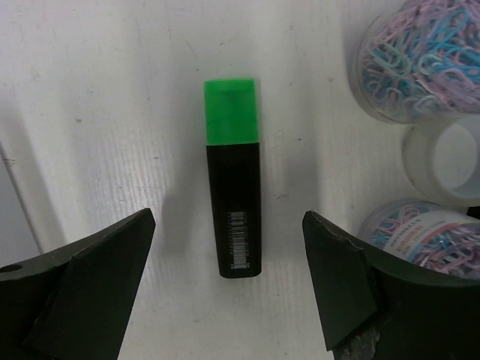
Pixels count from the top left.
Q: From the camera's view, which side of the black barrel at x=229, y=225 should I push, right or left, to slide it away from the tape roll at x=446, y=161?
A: Right
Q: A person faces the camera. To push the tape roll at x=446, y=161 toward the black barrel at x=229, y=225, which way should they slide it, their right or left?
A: Right
